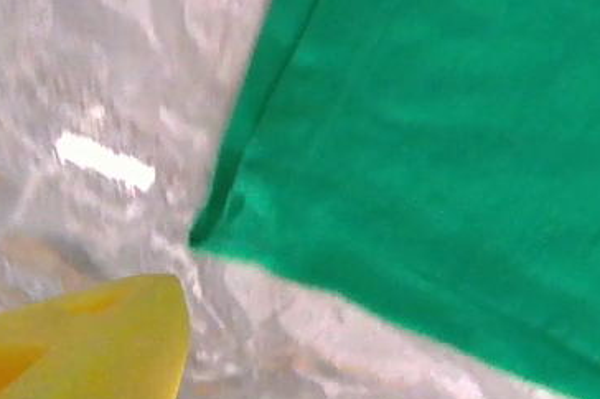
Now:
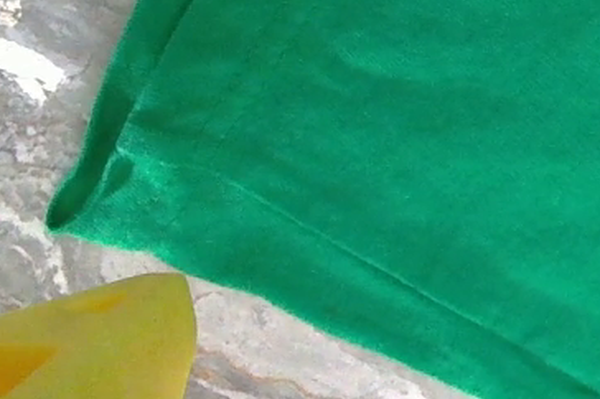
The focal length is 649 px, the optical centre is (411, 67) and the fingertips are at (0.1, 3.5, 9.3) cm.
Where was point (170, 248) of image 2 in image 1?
[271, 260]
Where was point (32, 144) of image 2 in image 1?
[176, 190]
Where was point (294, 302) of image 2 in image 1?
[364, 301]
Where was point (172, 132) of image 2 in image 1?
[269, 174]
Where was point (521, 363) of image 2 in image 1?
[546, 347]
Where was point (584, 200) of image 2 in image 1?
[579, 208]
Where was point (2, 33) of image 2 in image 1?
[158, 116]
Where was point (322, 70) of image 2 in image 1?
[367, 122]
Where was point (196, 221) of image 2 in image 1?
[288, 239]
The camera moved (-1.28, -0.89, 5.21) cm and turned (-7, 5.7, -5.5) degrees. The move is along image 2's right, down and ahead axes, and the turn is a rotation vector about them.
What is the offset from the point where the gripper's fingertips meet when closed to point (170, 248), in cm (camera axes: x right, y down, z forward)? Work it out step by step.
Same point in image 1: (271, 260)
Lens distortion: small
With the camera's turn undone = (271, 260) rotated by (7, -5.7, 5.5) degrees = (192, 163)
Shift in y = 163 − 248 = -85 px
Pixels from centre = 163 − 67 = 96 px
Depth = (focal length × move down − pixels from centre × move ahead) ÷ shift = (649 × (-0.89) − 96 × 5.21) ÷ (-85) = (-577.61 − 500.16) ÷ (-85) = -1077.77 ÷ (-85) = 12.7 cm
Right of the camera = (x − centre x) × depth ÷ focal length = (170 − 411) × 12.7 ÷ 649 = -4.7 cm
Down from the camera = (y − centre y) × depth ÷ focal length = (248 − 67) × 12.7 ÷ 649 = 3.5 cm
From the fingertips = (right, down, depth) − fingertips = (-4.7, 3.5, 12.7) − (0.1, 3.5, 9.3) = (-4.8, 0.0, 3.4) cm
Between the fingers? no
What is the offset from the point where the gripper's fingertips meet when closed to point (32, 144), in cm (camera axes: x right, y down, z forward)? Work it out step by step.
Same point in image 1: (176, 190)
Lens distortion: small
With the camera's turn undone = (176, 190) rotated by (7, -5.7, 5.5) degrees = (96, 86)
Shift in x = 96 − 32 = 64 px
Pixels from centre = 96 − 411 = -315 px
Depth = (focal length × move right − pixels from centre × move ahead) ÷ shift = (649 × (-1.28) − (-315) × 5.21) ÷ 64 = (-830.72 − (-1641.15)) ÷ 64 = 810.43 ÷ 64 = 12.7 cm
Right of the camera = (x − centre x) × depth ÷ focal length = (32 − 411) × 12.7 ÷ 649 = -7.4 cm
Down from the camera = (y − centre y) × depth ÷ focal length = (144 − 67) × 12.7 ÷ 649 = 1.5 cm
From the fingertips = (right, down, depth) − fingertips = (-7.4, 1.5, 12.7) − (0.1, 3.5, 9.3) = (-7.5, -2.0, 3.4) cm
Between the fingers? no
